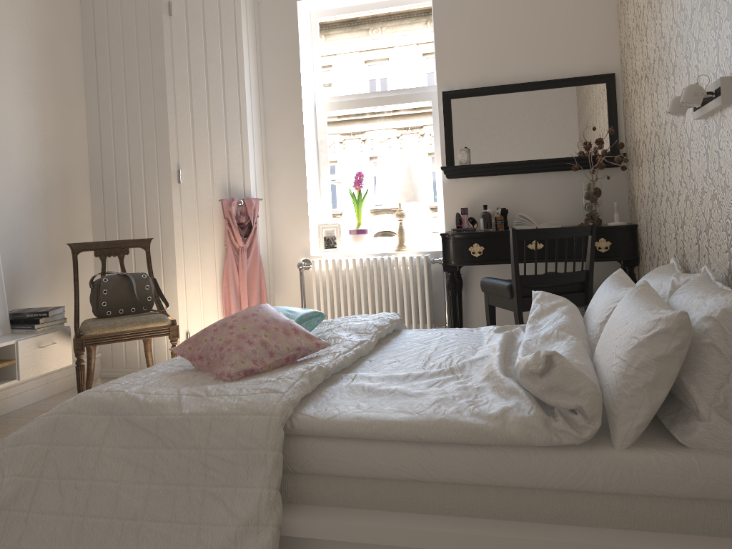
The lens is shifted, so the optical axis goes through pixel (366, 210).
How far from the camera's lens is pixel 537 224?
388 centimetres

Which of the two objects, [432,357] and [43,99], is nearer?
[432,357]

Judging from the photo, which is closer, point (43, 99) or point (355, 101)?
point (43, 99)

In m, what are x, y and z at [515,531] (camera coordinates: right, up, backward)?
(0.31, -0.67, -1.32)

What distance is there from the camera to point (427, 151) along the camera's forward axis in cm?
442

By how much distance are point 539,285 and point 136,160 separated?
260cm

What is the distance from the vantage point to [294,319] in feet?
7.32

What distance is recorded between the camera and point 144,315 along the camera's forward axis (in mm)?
3412

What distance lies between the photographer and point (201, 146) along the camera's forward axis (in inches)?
160

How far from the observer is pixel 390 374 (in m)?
1.83

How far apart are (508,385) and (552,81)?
9.19 feet

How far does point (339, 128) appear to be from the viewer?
460 cm

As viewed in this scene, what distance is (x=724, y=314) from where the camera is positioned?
1.37 m

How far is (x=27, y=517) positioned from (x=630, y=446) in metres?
1.46

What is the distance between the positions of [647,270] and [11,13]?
12.3 feet

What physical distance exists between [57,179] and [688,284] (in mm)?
3521

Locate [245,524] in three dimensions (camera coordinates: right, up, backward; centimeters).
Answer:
(-27, -69, -139)

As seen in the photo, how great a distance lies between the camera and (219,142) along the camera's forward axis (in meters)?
4.11

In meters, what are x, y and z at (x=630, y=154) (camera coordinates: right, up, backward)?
(1.52, 0.32, -3.64)

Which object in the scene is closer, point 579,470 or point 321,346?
point 579,470

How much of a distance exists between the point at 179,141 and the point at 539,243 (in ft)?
7.52

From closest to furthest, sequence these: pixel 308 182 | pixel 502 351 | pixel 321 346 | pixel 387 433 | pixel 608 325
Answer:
pixel 387 433
pixel 608 325
pixel 502 351
pixel 321 346
pixel 308 182

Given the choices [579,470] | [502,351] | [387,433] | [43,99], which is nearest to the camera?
[579,470]
